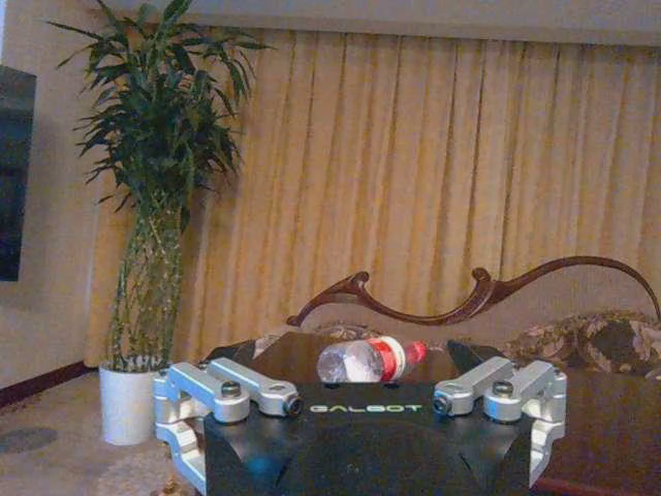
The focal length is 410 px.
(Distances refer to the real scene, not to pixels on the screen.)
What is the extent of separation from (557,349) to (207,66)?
8.111 ft

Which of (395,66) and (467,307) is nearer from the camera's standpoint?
(467,307)

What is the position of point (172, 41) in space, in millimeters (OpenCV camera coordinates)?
(-806, -1062, 2030)

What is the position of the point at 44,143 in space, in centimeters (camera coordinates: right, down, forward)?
(-157.5, -59.9, 219.9)

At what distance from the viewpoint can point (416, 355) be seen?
604 millimetres

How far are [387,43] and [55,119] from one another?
1976 millimetres

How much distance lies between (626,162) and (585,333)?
4.359ft

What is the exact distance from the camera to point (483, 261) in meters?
2.346

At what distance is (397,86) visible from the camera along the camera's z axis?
8.104ft

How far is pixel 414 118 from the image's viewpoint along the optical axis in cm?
245.2

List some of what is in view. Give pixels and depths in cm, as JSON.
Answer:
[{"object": "bottle", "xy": [369, 360], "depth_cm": 51.0}]

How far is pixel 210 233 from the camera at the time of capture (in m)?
2.565

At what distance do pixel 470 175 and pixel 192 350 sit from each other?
6.563ft

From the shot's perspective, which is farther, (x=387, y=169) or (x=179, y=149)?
(x=387, y=169)

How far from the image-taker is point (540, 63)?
94.87 inches

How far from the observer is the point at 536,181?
94.33 inches

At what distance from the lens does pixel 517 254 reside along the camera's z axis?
94.66 inches

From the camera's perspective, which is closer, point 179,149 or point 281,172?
point 179,149
